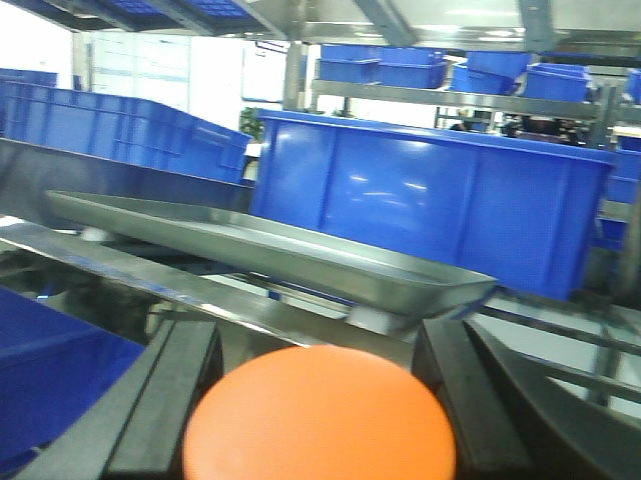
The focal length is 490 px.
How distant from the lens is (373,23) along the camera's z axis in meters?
0.83

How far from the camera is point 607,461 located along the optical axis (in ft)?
0.21

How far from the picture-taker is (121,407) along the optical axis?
8.2 cm

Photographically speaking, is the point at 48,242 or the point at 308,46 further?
the point at 308,46

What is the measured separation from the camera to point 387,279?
278 millimetres

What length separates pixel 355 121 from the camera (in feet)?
2.16

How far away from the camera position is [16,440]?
2.415 feet

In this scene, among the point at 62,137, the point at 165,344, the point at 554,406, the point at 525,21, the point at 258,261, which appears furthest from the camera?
the point at 62,137

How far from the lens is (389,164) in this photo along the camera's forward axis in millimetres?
659

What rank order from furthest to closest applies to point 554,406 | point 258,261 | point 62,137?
point 62,137
point 258,261
point 554,406

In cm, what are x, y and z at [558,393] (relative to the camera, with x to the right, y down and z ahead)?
(4.1, 2.9, 8.6)

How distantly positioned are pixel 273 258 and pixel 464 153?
1.252 feet

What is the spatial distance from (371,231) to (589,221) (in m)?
0.26

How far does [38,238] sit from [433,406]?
14.71 inches

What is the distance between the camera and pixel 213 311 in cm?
27.4

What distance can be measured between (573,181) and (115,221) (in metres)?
0.48

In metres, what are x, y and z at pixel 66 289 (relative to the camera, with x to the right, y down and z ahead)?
(-0.167, 0.043, 0.329)

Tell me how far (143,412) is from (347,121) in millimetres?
615

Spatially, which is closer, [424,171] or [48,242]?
[48,242]

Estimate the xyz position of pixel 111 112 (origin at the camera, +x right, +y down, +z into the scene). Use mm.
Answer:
(-367, -198, 879)

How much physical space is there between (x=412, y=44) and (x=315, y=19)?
19.0 cm

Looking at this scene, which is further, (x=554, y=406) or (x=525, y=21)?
(x=525, y=21)

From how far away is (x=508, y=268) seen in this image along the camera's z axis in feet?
1.95
